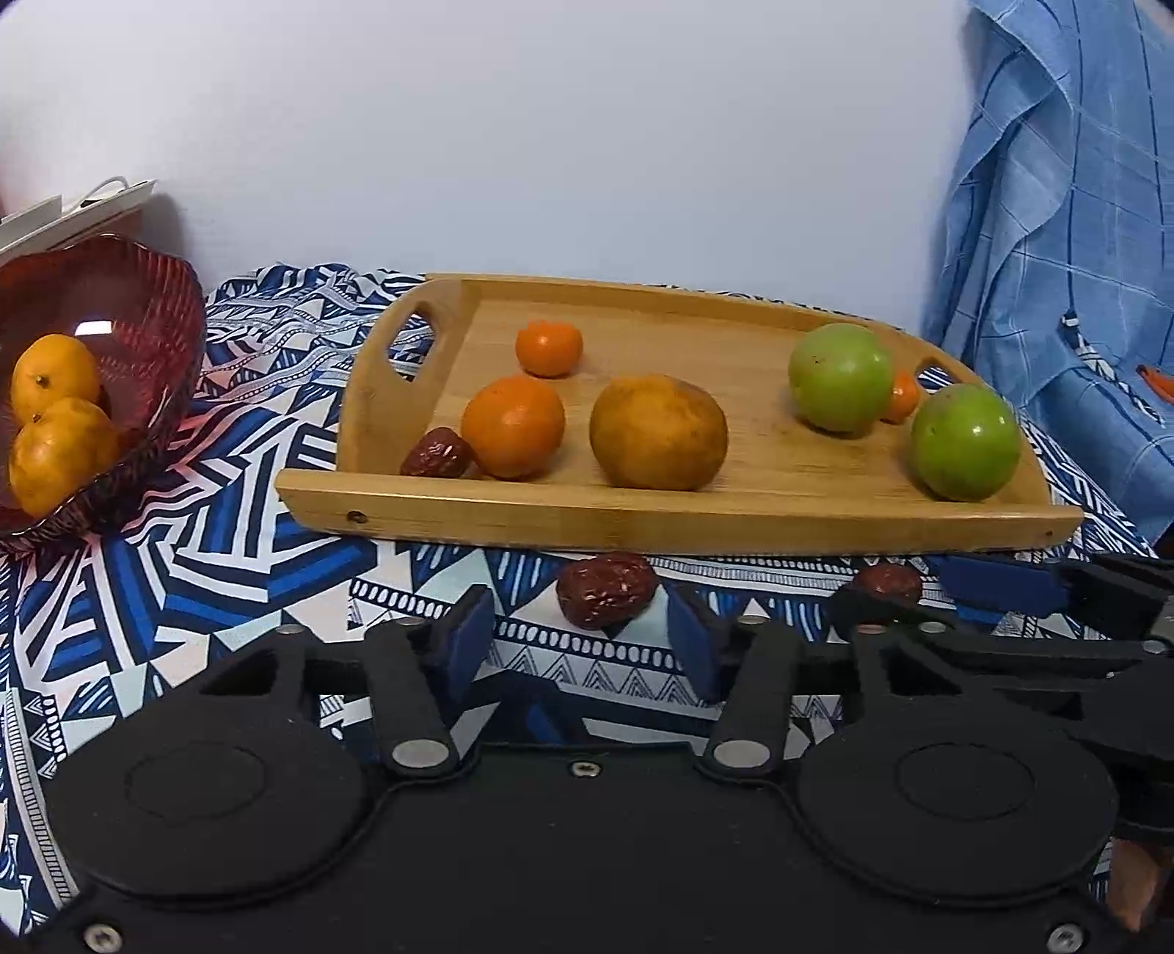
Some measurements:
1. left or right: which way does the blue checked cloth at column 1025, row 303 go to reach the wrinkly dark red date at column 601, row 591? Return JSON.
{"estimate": "left"}
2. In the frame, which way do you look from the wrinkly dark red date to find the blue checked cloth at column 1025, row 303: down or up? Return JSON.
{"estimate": "up"}
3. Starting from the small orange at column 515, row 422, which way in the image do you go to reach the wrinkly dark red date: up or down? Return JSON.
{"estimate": "down"}
